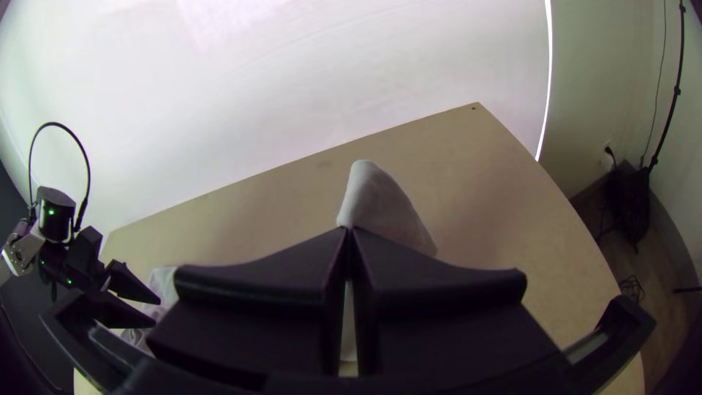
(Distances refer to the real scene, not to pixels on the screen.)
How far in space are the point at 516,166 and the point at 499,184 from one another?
4.4 centimetres

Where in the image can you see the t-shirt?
[381,200]

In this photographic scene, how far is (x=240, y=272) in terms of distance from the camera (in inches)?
1.73

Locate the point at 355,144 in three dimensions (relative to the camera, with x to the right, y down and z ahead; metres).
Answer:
(0.010, -0.040, 0.452)

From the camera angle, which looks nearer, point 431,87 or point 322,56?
point 322,56

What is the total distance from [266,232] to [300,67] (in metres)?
0.279

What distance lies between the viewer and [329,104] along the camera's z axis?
45.4cm

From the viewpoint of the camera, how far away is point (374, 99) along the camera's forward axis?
18.03 inches

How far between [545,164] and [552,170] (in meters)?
0.070

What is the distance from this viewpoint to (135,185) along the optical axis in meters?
0.500

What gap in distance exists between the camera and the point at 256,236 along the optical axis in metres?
0.364

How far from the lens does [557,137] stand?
1.922 feet

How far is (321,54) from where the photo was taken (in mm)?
397

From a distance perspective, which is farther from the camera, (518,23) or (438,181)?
(518,23)

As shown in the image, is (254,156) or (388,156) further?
(254,156)

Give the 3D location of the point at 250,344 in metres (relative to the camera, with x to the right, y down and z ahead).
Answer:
(-0.016, 0.028, 0.031)

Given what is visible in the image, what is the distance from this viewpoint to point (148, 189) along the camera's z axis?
20.21 inches

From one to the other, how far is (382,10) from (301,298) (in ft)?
1.425
